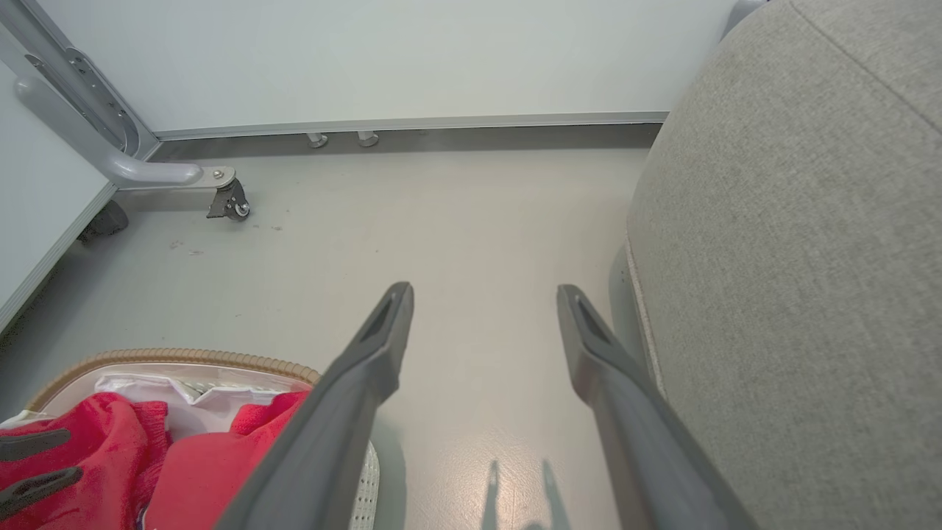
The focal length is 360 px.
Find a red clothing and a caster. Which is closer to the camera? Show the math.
Red clothing: pixel (115, 446), depth ≈ 24.1 cm
Caster: pixel (230, 203), depth ≈ 56.0 cm
Depths: 24.1 < 56.0
Closer: red clothing
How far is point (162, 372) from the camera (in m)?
0.310
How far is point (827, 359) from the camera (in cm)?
13.4
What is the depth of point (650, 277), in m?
0.296
